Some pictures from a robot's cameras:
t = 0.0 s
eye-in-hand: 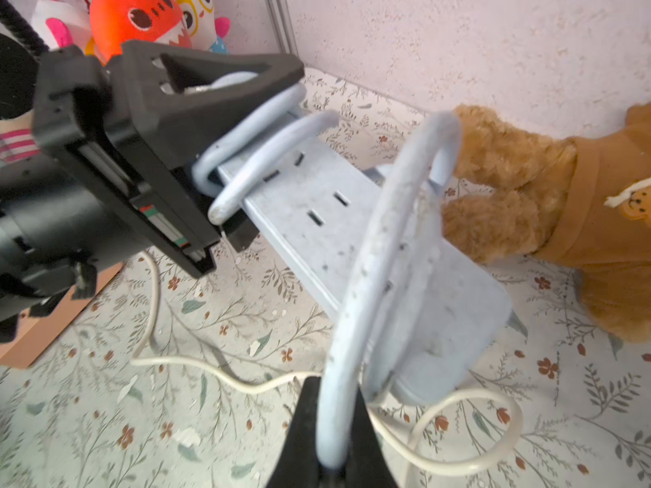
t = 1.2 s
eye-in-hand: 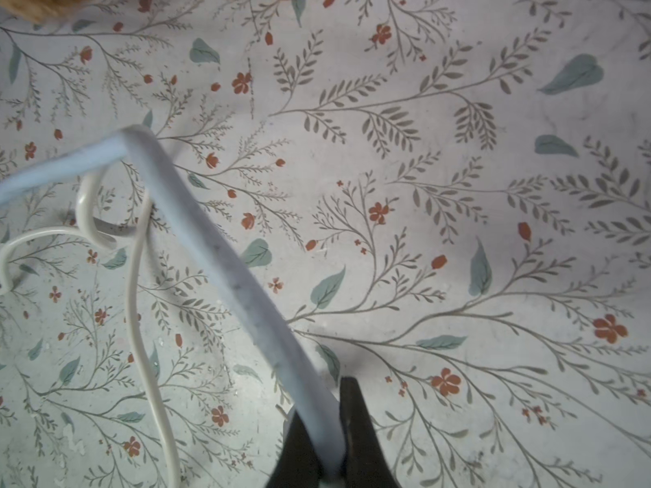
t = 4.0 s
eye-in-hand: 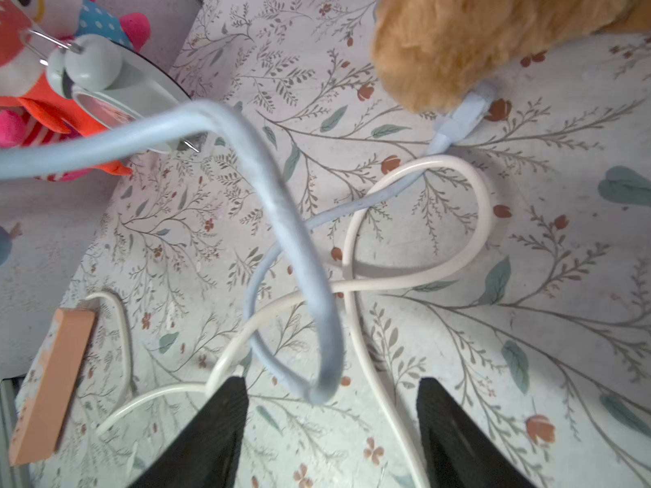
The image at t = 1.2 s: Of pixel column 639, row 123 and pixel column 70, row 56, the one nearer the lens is pixel column 639, row 123.
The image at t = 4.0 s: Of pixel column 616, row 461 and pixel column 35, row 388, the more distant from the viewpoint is pixel column 35, row 388.
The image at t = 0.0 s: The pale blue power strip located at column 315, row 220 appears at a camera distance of 10.2 cm.
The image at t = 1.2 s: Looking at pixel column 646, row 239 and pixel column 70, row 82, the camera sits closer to pixel column 646, row 239.
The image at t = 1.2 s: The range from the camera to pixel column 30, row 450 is 26.2 cm.
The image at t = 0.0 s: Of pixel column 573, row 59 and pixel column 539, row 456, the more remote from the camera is pixel column 573, row 59.
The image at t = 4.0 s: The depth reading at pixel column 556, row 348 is 13.5 cm.
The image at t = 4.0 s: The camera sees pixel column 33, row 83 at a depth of 29.3 cm.
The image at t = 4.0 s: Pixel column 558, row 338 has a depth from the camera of 13.5 cm.
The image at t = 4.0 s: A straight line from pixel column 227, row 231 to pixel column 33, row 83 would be 25.6 cm long.
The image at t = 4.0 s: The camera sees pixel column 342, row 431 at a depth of 17.8 cm.
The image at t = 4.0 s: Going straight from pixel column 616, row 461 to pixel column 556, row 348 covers 4.4 cm.
